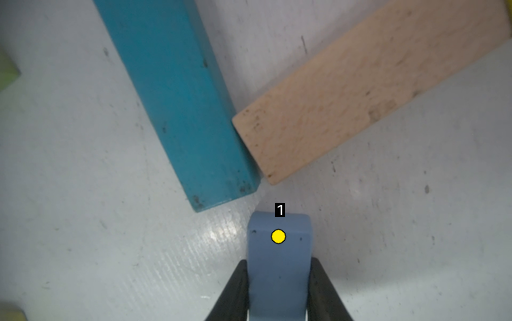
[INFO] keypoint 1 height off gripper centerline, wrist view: 1.1 in up
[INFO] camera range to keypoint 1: 3.0 in
